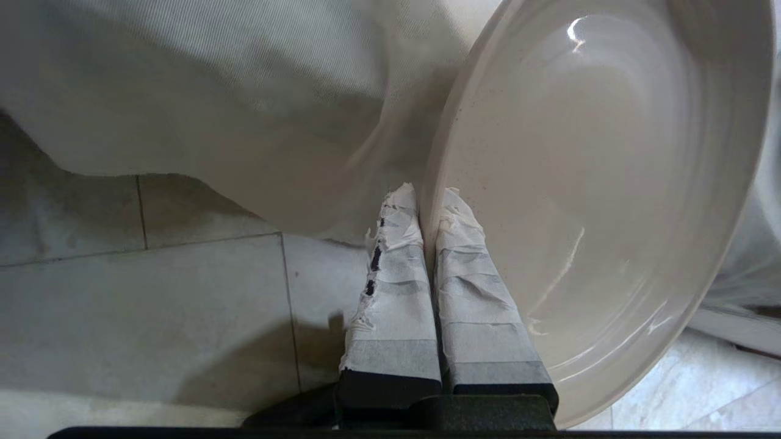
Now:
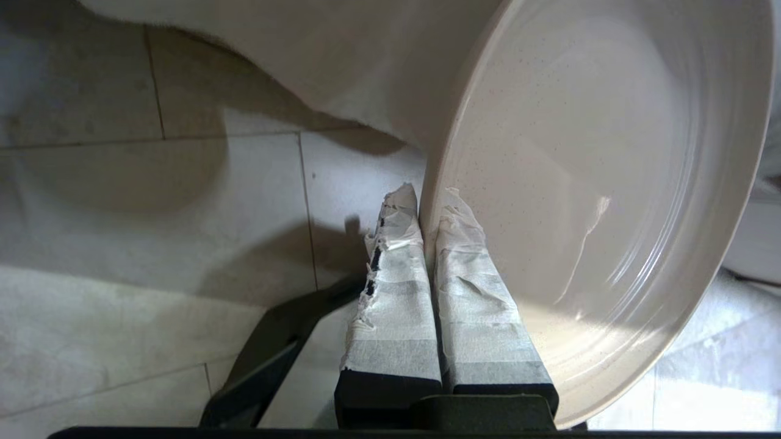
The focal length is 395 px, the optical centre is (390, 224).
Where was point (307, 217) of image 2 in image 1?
[290, 316]
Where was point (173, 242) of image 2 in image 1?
[152, 350]
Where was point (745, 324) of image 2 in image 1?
[753, 393]
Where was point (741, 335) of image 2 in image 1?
[749, 405]
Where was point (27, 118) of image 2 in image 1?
[9, 238]
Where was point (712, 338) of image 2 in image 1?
[719, 411]
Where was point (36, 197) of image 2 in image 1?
[12, 315]
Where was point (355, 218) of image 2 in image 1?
[339, 314]
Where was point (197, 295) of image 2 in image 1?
[175, 403]
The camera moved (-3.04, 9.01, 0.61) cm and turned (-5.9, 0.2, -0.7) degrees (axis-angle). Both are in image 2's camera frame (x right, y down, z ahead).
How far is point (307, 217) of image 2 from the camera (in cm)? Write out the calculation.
In image 1: (290, 316)
Lens distortion: small
Without the rotation = (290, 316) rotated by (5.9, -0.2, 0.7) degrees = (290, 273)
Disparity in y = 273 - 217 = 56 px
Pixels from centre = 273 - 224 = 49 px
Depth = (focal length * move down - pixels from centre * move ahead) / disparity = (395 * 9.01 - 49 * 0.61) / 56 = (3558.95 - 29.89) / 56 = 3529.06 / 56 = 63.0 cm
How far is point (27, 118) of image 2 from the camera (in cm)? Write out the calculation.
In image 1: (9, 238)
Lens distortion: small
Without the rotation = (9, 238) rotated by (5.9, -0.2, 0.7) degrees = (6, 193)
Disparity in y = 193 - 118 = 75 px
Pixels from centre = 193 - 224 = -31 px
Depth = (focal length * move down - pixels from centre * move ahead) / disparity = (395 * 9.01 - (-31) * 0.61) / 75 = (3558.95 - (-18.91)) / 75 = 3577.86 / 75 = 47.7 cm
